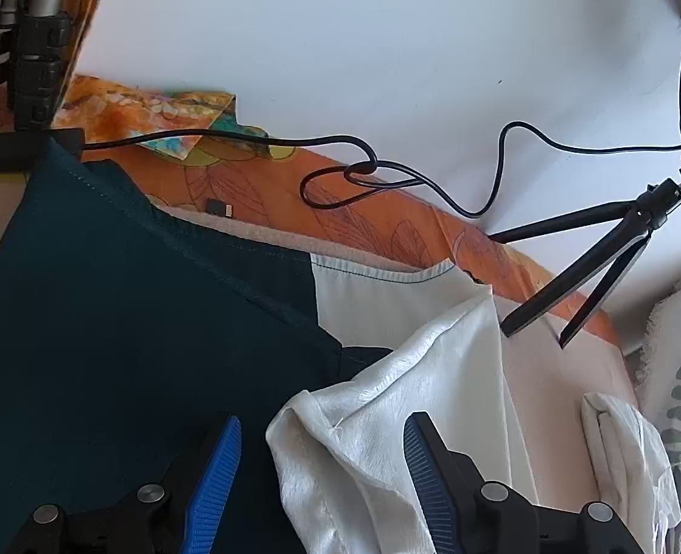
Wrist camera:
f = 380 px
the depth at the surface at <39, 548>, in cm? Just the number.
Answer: 4.0
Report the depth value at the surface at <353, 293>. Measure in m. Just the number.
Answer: 0.194
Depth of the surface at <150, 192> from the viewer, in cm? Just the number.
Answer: 16.1
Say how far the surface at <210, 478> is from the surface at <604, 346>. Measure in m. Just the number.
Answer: 0.611
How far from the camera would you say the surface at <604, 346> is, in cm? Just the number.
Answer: 48.2
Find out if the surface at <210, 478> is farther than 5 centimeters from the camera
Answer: yes
